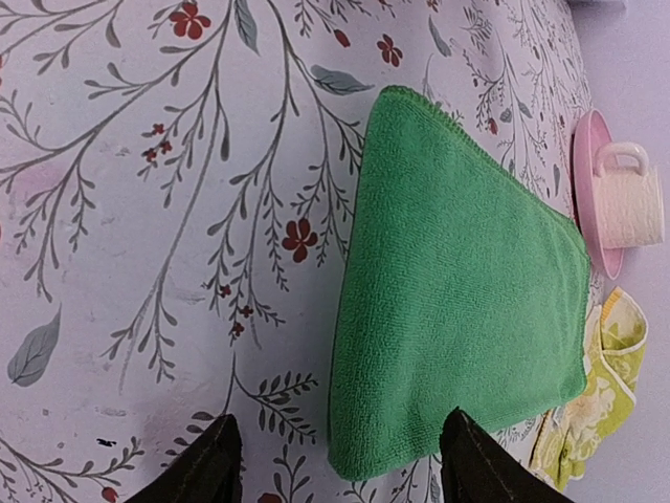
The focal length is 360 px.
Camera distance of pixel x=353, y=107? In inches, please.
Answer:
about 5.5 inches
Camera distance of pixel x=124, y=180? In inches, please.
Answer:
about 3.5 inches
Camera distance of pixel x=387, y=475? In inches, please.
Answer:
about 5.8 inches
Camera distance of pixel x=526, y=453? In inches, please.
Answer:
about 9.6 inches
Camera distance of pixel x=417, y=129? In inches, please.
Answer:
about 5.4 inches
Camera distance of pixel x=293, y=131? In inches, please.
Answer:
about 4.9 inches
